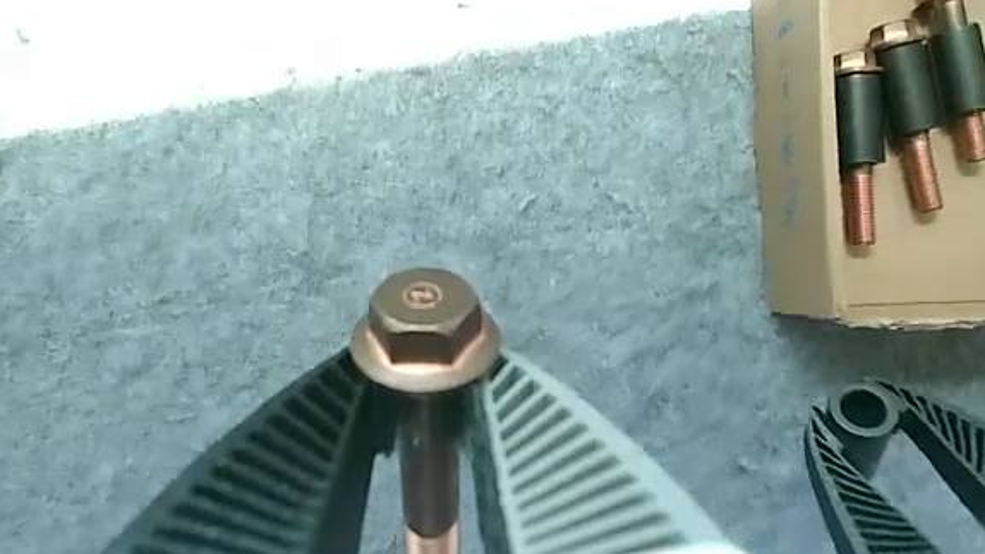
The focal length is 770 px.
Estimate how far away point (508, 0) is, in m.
0.30
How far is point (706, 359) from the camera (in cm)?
29.5
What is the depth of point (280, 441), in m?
0.10
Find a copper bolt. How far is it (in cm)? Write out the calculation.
Pixel: (918, 162)
Endpoints: (913, 136), (928, 212)
Apparent span = √((928 - 913)² + (212 - 136)²) = 77 px
Real span ≈ 2.9 cm
Distance = focal length × real span / apparent span = 770 × 2.9 / 77 = 29.0 cm
